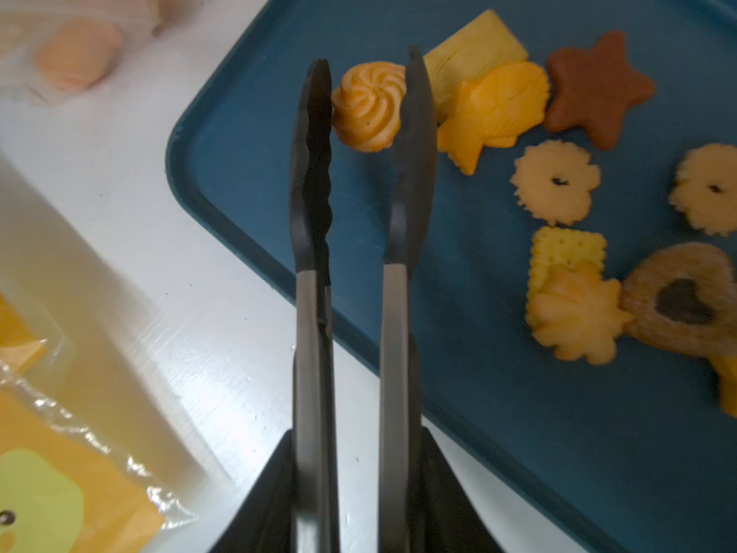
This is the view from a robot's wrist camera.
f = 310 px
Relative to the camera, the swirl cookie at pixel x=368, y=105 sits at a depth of 4.5 in.
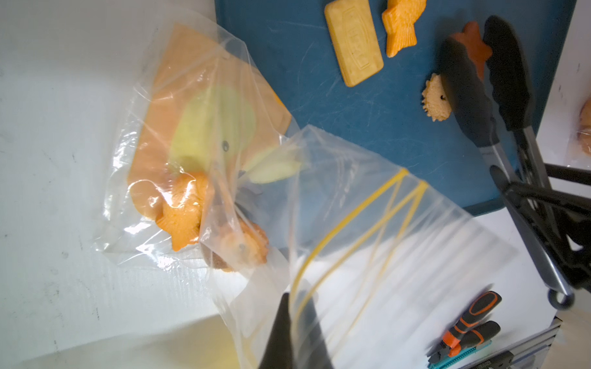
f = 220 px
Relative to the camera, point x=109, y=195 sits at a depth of 6.0 in.
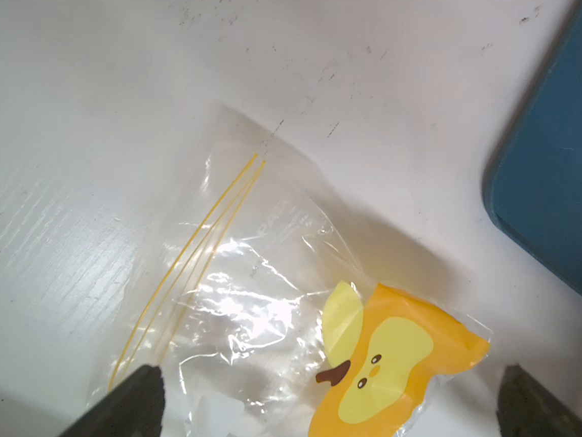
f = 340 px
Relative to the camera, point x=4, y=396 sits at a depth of 8.3 in.
